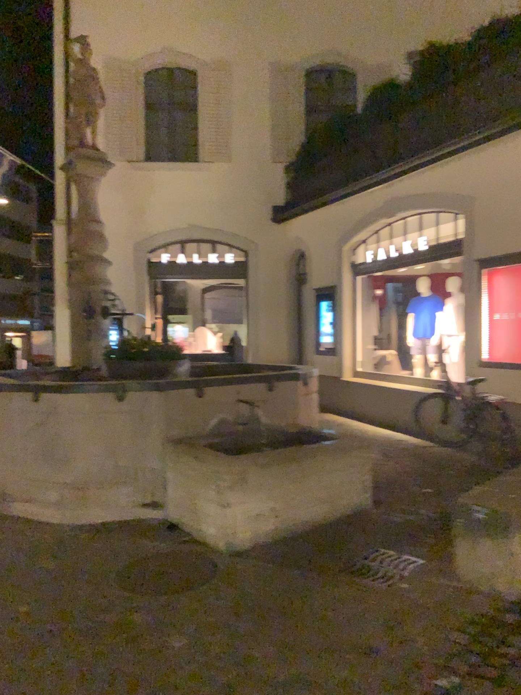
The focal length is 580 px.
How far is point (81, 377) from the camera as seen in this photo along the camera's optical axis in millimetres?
4707

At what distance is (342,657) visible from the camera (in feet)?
8.84

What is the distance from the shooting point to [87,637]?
9.55 ft

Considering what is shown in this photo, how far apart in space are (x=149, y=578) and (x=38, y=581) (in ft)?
2.27

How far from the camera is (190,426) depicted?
4.91m

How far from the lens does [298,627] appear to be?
2.96 m

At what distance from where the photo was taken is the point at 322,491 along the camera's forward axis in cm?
433

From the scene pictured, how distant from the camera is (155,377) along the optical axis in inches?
188

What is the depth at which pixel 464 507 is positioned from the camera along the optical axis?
11.3 ft

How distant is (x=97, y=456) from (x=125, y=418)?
0.37 metres

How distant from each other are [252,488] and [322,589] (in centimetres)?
88

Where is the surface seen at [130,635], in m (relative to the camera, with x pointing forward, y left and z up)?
(2.92, 0.65, -1.49)

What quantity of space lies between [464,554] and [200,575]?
170 centimetres

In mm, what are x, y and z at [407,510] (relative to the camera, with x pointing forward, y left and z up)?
(4492, -1143, -1319)

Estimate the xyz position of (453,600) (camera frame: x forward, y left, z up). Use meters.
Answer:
(3.18, -1.06, -1.42)

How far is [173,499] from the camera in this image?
4.29 metres

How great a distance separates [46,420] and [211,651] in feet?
8.33
